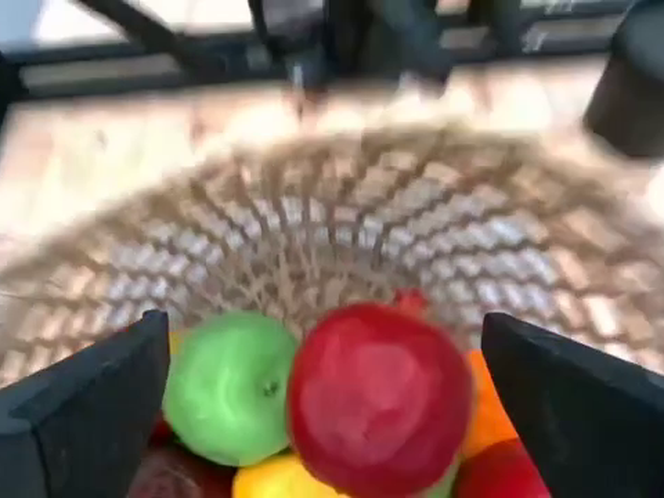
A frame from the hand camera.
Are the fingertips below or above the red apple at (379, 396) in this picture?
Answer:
Above.
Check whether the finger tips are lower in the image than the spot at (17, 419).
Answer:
No.
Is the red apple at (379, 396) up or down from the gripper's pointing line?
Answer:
Down.
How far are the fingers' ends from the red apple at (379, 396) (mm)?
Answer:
Approximately 74 mm.
